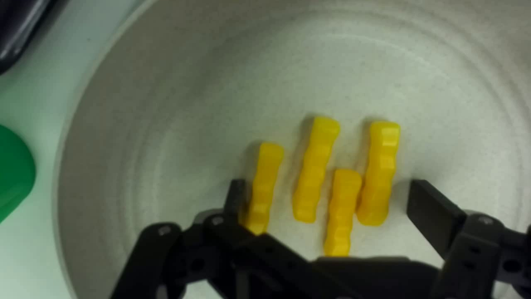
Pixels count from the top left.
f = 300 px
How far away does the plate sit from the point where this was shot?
144 millimetres

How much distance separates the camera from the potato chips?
154 millimetres

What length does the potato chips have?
56 millimetres

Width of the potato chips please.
13 millimetres

